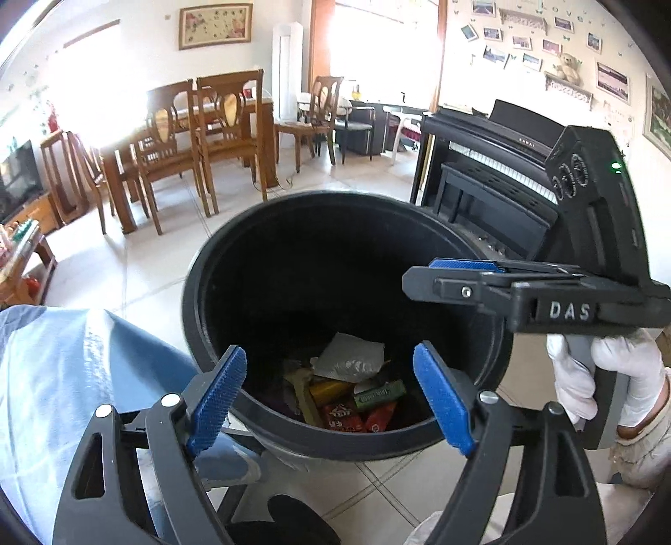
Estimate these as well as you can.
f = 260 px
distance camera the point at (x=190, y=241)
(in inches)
57.5in

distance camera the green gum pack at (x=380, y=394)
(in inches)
16.1in

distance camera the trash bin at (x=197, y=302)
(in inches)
6.9in

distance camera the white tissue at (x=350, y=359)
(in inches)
16.9in

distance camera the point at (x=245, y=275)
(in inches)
10.6in

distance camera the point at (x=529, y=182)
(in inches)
43.3in

